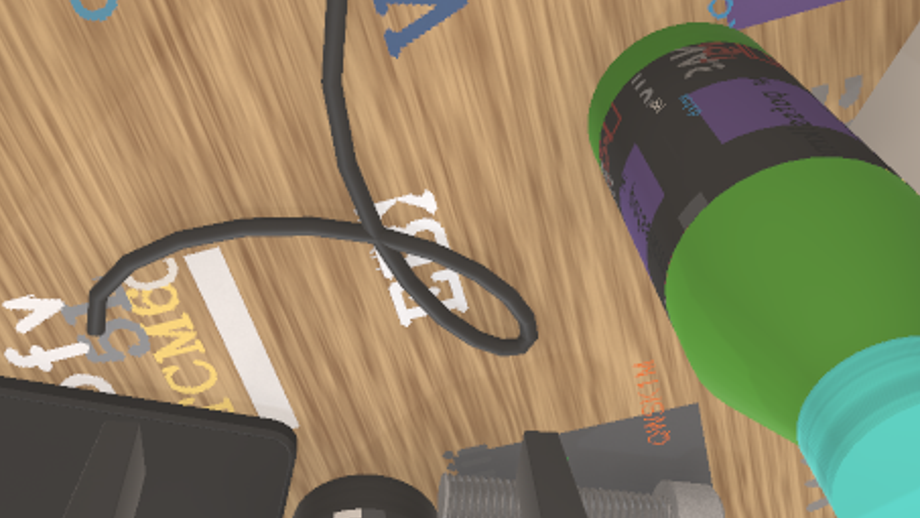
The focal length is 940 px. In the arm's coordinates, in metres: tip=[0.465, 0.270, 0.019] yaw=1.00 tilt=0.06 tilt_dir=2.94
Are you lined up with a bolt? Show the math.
Bolt: pixel (614, 514)
Going straight down, the gripper lands at: (349, 175)
Gap right in the picture ≈ 0.086 m
Gap up in the picture ≈ -0.108 m
Picture right, in the arm's axes = (cos(yaw), sin(yaw)) = (cos(1.00), sin(1.00)) = (0.540, 0.841)
Picture up, in the arm's axes = (-sin(yaw), cos(yaw)) = (-0.841, 0.540)
Move = gap right · picture right + gap up · picture up = 0.086 · (0.540, 0.841) + (-0.108) · (-0.841, 0.540) = (0.137, 0.014) m
Target = tip + move = (0.465, 0.270) + (0.137, 0.014) = (0.602, 0.284) m
Length of the move = √(0.137² + 0.014²) = 0.138 m
Lined up (within 0.02 m)? 0.138 ≥ 0.02, so no
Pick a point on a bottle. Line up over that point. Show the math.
Bottle: pixel (811, 287)
Going straight down, the gripper lands at: (349, 175)
Gap right in the picture ≈ 0.074 m
Gap up in the picture ≈ 0.033 m (measured parallel to the ground, though from here the point appears below the landing spot)
Picture right, in the arm's axes = (cos(yaw), sin(yaw)) = (cos(1.00), sin(1.00)) = (0.540, 0.841)
Picture up, in the arm's axes = (-sin(yaw), cos(yaw)) = (-0.841, 0.540)
Move = gap right · picture right + gap up · picture up = 0.074 · (0.540, 0.841) + 0.033 · (-0.841, 0.540) = (0.012, 0.080) m
Target = tip + move = (0.465, 0.270) + (0.012, 0.080) = (0.477, 0.350) m
Length of the move = √(0.012² + 0.080²) = 0.081 m
Lined up before moving (within 0.02 m)? 0.081 ≥ 0.02, so no
